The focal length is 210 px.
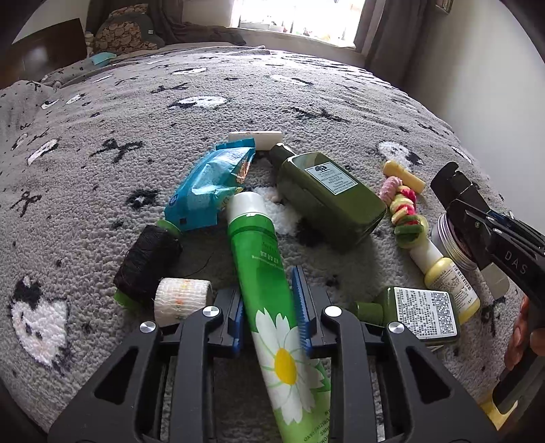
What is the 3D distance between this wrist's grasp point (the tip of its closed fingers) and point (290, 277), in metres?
0.01

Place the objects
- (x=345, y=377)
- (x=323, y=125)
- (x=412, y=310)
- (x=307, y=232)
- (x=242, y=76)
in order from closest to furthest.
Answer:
(x=345, y=377) < (x=412, y=310) < (x=307, y=232) < (x=323, y=125) < (x=242, y=76)

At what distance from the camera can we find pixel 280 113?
27.2cm

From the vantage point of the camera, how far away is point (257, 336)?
7.6cm

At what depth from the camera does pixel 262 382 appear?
0.278ft

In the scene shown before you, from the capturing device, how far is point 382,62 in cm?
108.2

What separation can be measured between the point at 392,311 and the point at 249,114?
271 millimetres

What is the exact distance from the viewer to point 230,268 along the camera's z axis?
12.4 cm

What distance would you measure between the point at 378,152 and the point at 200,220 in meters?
0.24

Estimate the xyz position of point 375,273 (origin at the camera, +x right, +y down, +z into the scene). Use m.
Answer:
(0.075, 0.040, 0.137)

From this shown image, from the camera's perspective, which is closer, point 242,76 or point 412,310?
point 412,310

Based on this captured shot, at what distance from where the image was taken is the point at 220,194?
4.70 inches

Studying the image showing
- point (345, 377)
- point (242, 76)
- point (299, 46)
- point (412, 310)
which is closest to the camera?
point (345, 377)

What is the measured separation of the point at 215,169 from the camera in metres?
0.13

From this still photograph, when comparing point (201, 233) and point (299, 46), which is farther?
point (299, 46)

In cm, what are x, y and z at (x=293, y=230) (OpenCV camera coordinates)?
(1.5, 0.8, 15.0)

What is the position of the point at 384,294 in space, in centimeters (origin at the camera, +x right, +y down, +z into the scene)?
(6.6, 4.5, 10.7)

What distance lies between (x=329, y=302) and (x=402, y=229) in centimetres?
10.4

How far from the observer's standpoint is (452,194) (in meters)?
0.14

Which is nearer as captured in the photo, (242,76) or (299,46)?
(242,76)

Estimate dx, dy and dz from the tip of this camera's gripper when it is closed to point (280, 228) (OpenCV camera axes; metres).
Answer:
(0.006, -0.028, 0.018)

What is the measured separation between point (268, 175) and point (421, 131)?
43.8cm

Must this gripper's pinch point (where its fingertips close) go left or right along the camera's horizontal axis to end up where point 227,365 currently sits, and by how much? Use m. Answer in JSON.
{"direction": "left", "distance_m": 0.024}

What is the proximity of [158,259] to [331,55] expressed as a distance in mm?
1718

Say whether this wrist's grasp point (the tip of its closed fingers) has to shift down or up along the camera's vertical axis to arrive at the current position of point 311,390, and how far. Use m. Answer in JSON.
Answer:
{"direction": "down", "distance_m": 0.033}

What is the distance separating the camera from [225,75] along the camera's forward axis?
37.7cm

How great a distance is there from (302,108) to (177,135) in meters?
0.20
